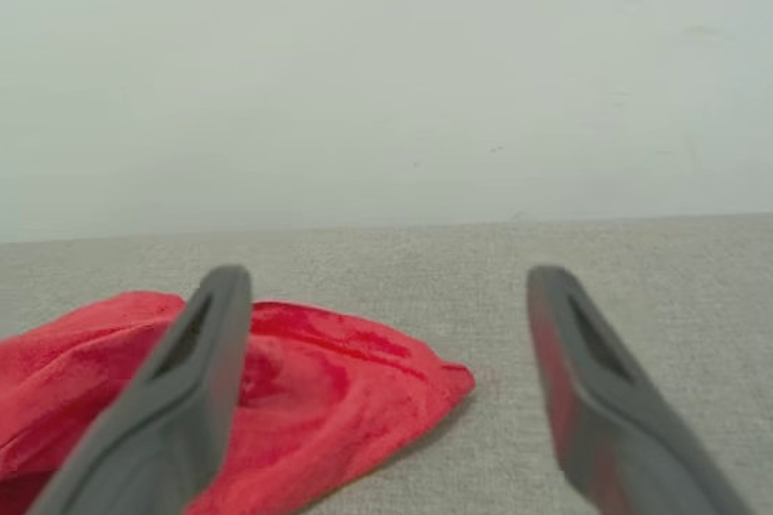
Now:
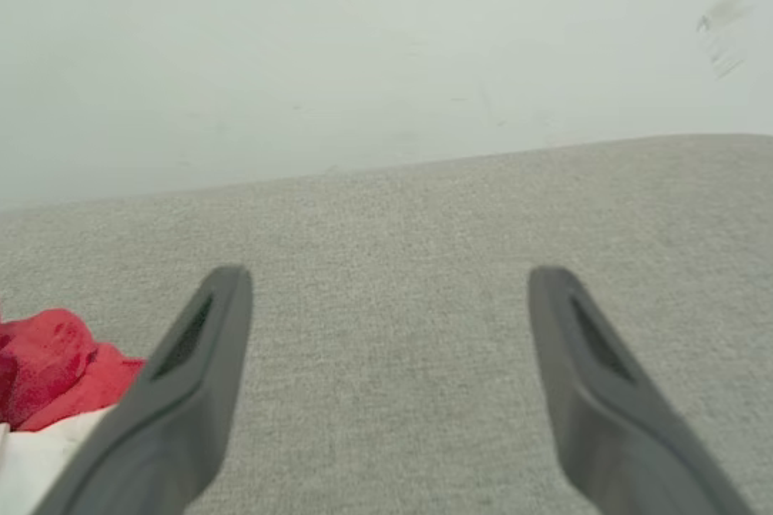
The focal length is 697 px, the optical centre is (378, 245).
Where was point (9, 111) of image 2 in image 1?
[227, 138]
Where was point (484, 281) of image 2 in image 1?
[739, 352]
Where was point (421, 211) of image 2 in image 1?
[655, 270]
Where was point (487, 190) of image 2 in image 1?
[722, 253]
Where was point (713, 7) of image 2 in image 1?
out of view
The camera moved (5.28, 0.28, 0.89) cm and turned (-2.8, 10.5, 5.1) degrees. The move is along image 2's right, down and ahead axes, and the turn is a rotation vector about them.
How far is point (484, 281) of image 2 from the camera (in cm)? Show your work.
Match in image 1: (739, 352)
Lens distortion: small
Without the rotation = (739, 352) rotated by (2.8, -10.5, -5.1) degrees = (594, 286)
Shift in x = 594 - 484 = 110 px
Pixels from centre = 594 - 378 = 216 px
Depth = (focal length * move right - pixels from centre * move ahead) / shift = (697 * 5.28 - 216 * 0.89) / 110 = (3680.16 - 192.24) / 110 = 3487.92 / 110 = 31.7 cm
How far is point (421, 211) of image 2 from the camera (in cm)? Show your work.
Match in image 1: (655, 270)
Lens distortion: small
Without the rotation = (655, 270) rotated by (2.8, -10.5, -5.1) degrees = (515, 218)
Shift in x = 515 - 421 = 94 px
Pixels from centre = 515 - 378 = 137 px
Depth = (focal length * move right - pixels from centre * move ahead) / shift = (697 * 5.28 - 137 * 0.89) / 94 = (3680.16 - 121.93) / 94 = 3558.23 / 94 = 37.9 cm
